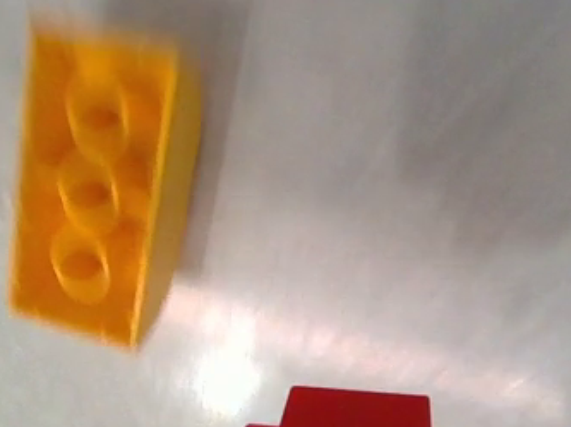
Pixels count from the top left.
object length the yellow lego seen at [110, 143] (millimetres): 64
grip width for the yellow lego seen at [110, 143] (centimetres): 4
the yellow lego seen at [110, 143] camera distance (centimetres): 14
